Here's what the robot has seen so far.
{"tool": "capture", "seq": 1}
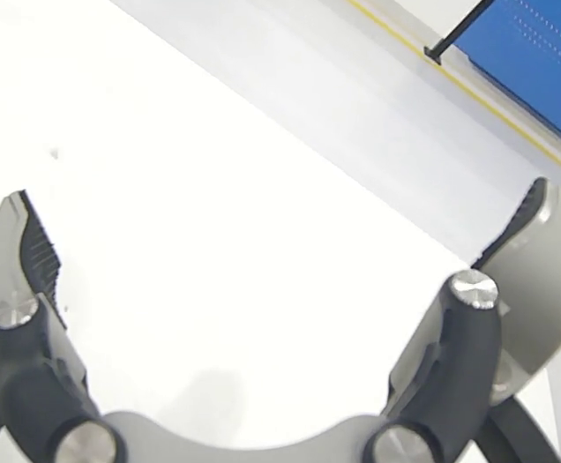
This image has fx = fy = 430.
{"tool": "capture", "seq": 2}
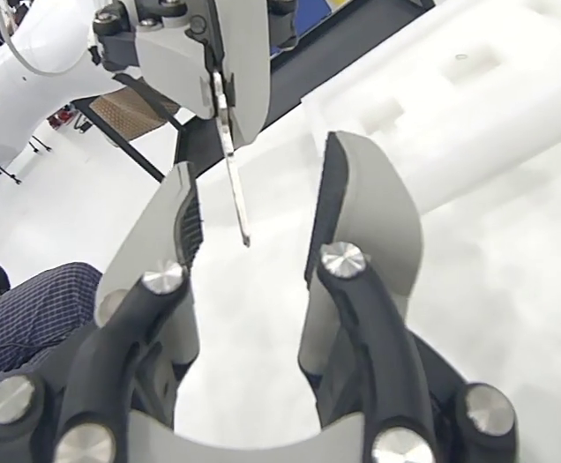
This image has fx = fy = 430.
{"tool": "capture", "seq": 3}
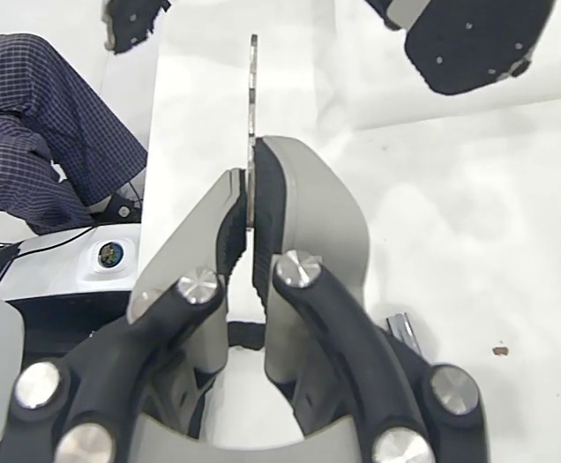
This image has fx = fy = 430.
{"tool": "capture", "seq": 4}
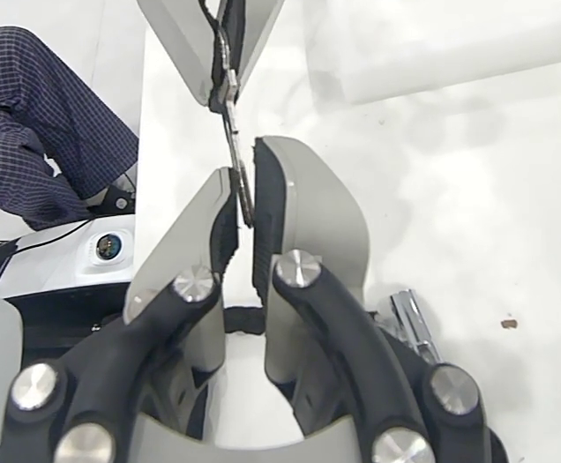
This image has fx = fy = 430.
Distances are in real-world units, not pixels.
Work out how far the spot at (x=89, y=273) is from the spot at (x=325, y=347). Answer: around 71.8 centimeters
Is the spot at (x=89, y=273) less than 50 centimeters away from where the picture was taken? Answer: no
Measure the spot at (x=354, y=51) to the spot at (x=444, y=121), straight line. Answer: around 9.1 centimeters
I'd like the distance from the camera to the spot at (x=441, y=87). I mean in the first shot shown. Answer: around 246.7 centimeters
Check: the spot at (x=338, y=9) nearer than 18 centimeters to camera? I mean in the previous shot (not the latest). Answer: no
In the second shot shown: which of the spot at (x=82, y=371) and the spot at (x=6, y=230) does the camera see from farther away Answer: the spot at (x=6, y=230)
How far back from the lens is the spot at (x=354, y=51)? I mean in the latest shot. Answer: around 32.3 centimeters
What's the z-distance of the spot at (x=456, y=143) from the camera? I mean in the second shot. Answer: around 31.7 centimeters
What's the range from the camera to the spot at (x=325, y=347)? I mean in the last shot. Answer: around 7.8 centimeters
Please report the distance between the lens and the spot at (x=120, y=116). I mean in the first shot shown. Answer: around 31.6 centimeters
